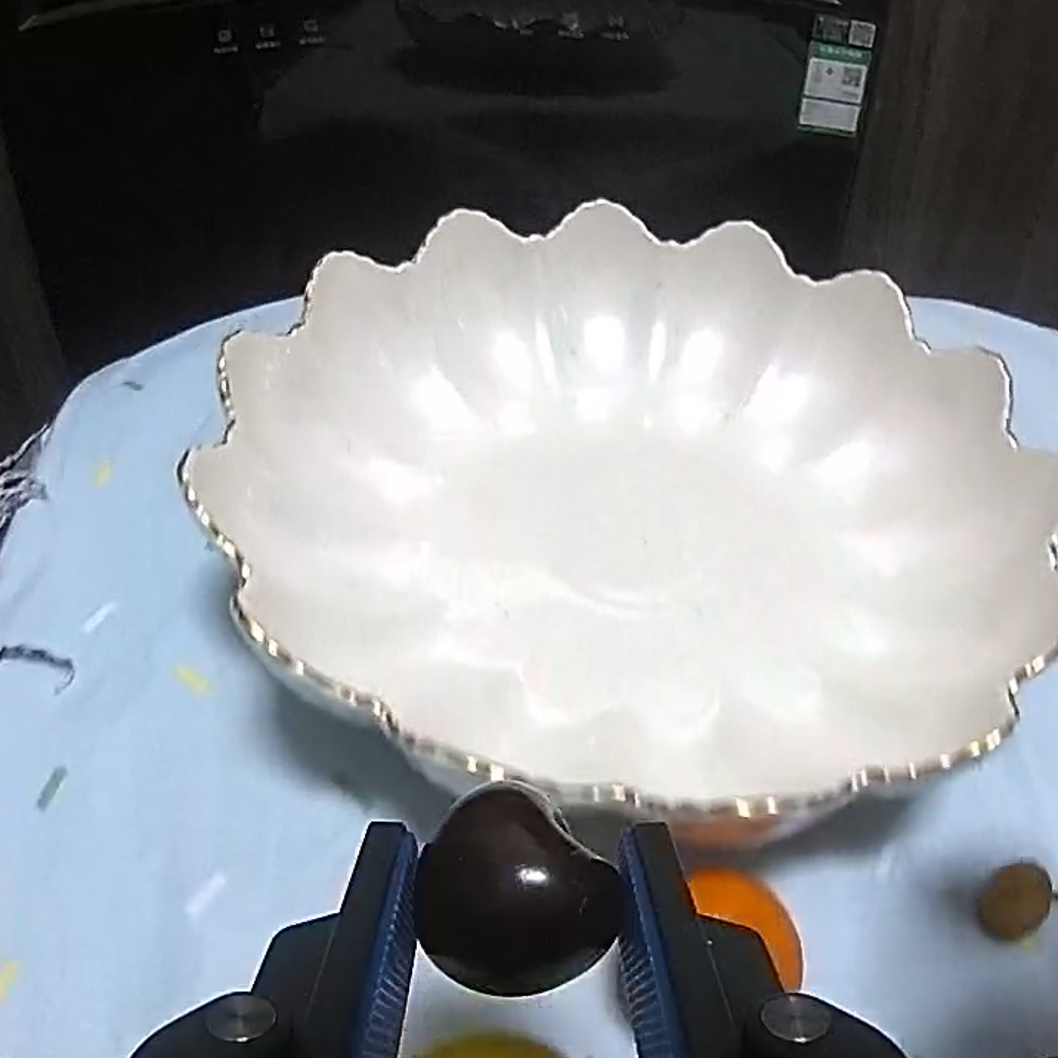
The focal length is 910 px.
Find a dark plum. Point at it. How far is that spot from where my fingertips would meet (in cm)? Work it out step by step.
Where the fingertips would meet: pixel (512, 857), depth ≈ 13.1 cm
Dark plum: pixel (520, 910), depth ≈ 10.9 cm
Forward = object depth − fingertip depth = 10.9 − 13.1 = -2.2 cm
Right of the fingertips ≈ 0.1 cm
Down from the fingertips ≈ 0.1 cm
Distance = √(forward² + right² + down²) = √((-2.2)² + 0.1² + 0.1²) = 2.2 cm
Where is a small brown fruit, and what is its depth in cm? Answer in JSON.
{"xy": [1015, 900], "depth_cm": 21.4}
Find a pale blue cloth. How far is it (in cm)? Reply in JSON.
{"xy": [114, 797], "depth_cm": 24.6}
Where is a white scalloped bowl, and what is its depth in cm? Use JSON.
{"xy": [646, 516], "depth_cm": 32.2}
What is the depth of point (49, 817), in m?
0.238
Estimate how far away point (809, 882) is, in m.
0.236
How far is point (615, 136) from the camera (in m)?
0.523
